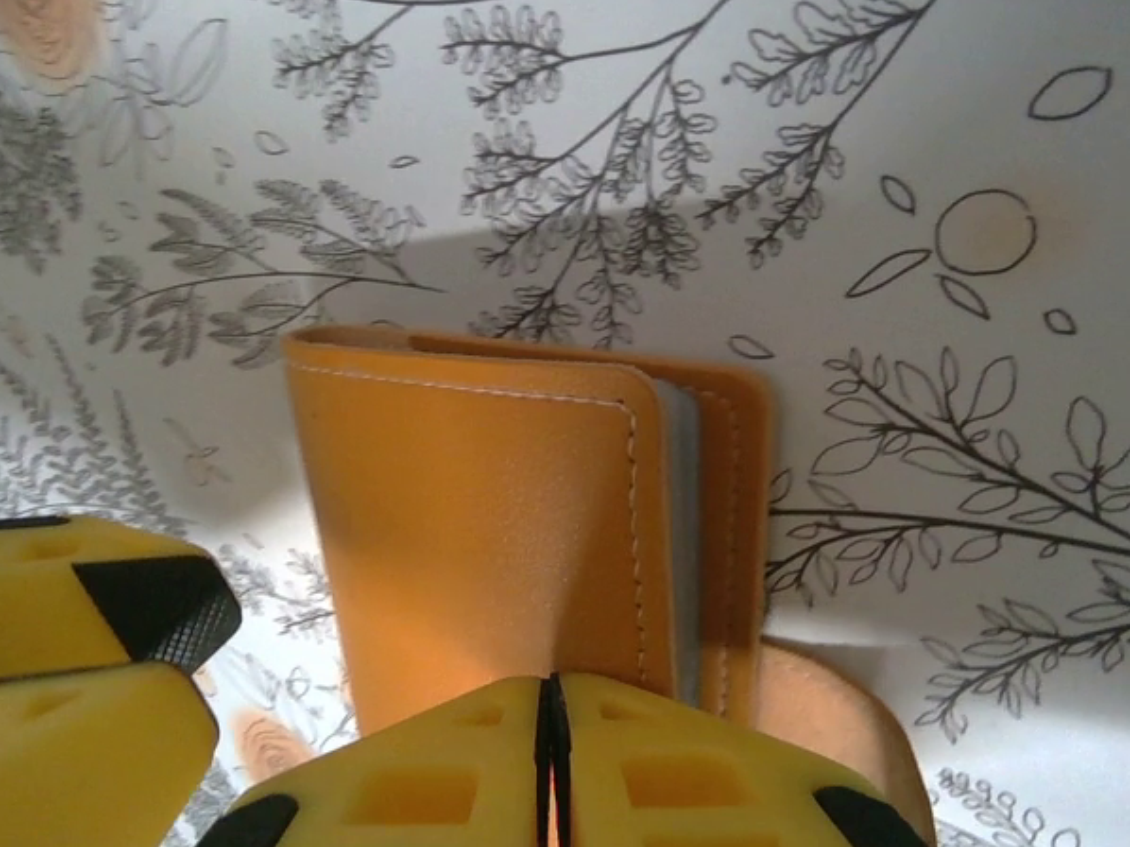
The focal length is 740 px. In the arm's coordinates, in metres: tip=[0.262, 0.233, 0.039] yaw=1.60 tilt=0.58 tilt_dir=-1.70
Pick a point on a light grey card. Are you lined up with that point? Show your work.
Light grey card: pixel (681, 541)
Where the gripper would land: (645, 603)
Error right in the image ≈ 0.011 m
Error up in the image ≈ 0.021 m
Image right, in the arm's axes = (cos(yaw), sin(yaw)) = (cos(1.60), sin(1.60)) = (-0.029, 1.000)
Image up, in the arm's axes = (-sin(yaw), cos(yaw)) = (-1.000, -0.029)
Move = error right × image right + error up × image up = 0.011 × (-0.029, 1.000) + 0.021 × (-1.000, -0.029) = (-0.021, 0.010) m
New position = tip + move = (0.262, 0.233) + (-0.021, 0.010) = (0.241, 0.243) m
Distance to move = √((-0.021)² + 0.010²) = 0.023 m
Lined up (within 0.02 m)? 0.023 ≥ 0.02, so no
